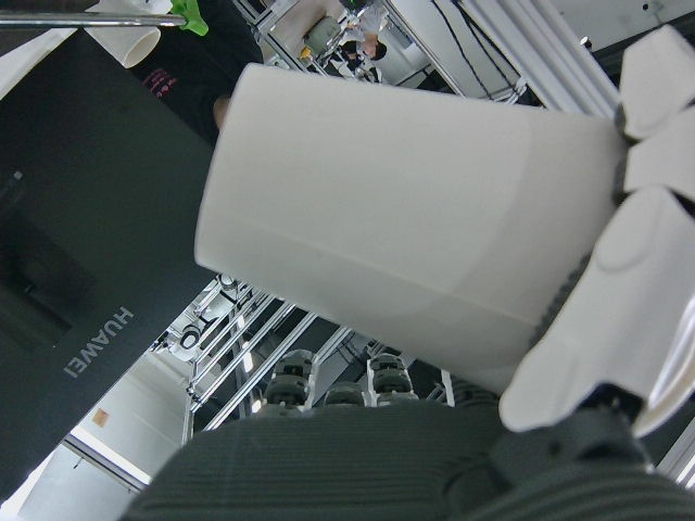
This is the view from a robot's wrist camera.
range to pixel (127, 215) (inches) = 23.5
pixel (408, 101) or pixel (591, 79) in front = pixel (408, 101)
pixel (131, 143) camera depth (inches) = 23.4
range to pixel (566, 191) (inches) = 4.0
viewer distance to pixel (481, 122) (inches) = 4.4
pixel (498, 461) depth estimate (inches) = 3.0
